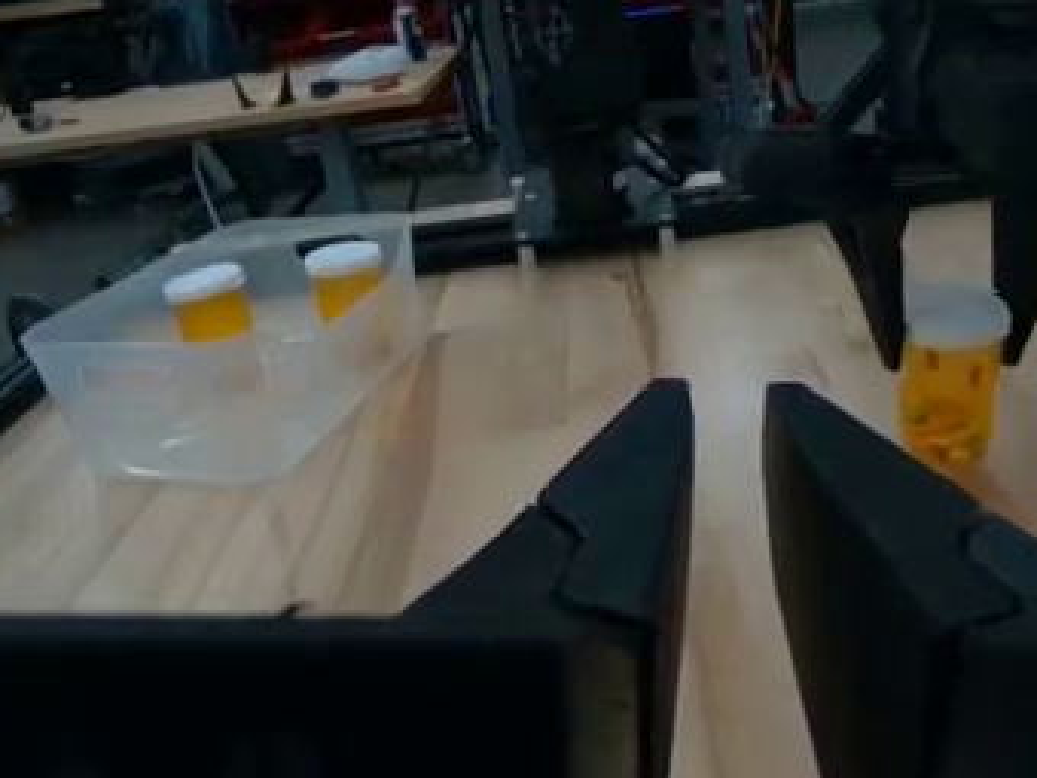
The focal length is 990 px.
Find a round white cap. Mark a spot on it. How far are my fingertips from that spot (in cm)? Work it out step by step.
Where the fingertips would meet: pixel (745, 438), depth ~ 11.0 cm
Round white cap: pixel (956, 315), depth ~ 40.1 cm
Ahead = object depth - fingertip depth = 40.1 - 11.0 = 29.1 cm
Right of the fingertips ~ 11.3 cm
Down from the fingertips ~ 0.1 cm
Total distance = sqrt(ahead**2 + right**2 + down**2) = sqrt(29.1**2 + 11.3**2 + 0.1**2) = 31.2 cm
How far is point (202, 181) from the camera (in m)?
3.288
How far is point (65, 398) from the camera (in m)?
0.498
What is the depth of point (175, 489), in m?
0.497
